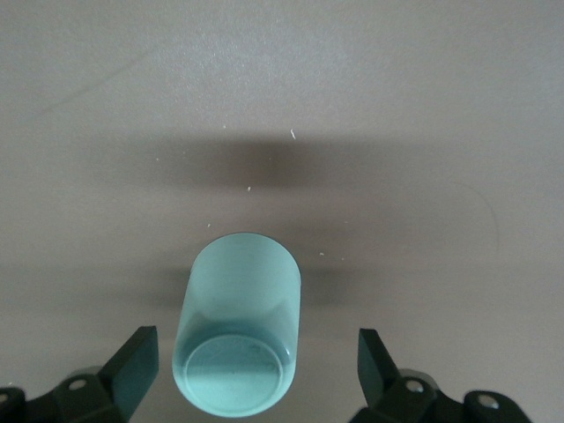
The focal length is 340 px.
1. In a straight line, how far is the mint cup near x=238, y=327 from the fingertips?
2.3 centimeters
